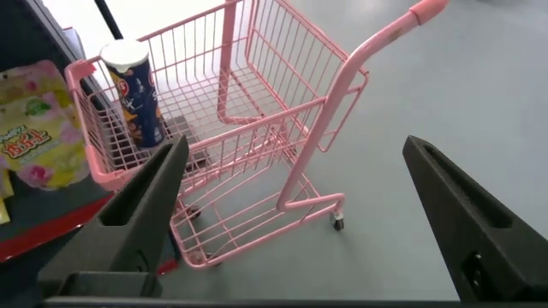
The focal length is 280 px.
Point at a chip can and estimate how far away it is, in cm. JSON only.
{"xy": [137, 94], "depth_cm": 46.7}
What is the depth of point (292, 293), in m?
1.011
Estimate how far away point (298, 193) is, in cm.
118.3
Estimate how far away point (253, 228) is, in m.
1.090
